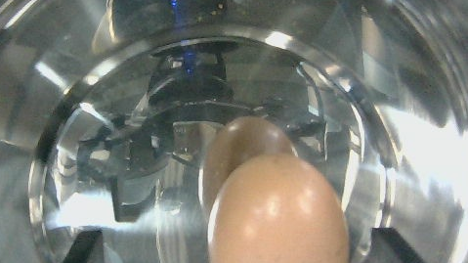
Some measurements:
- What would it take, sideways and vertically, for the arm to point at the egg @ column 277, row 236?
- 1 cm right / 2 cm up
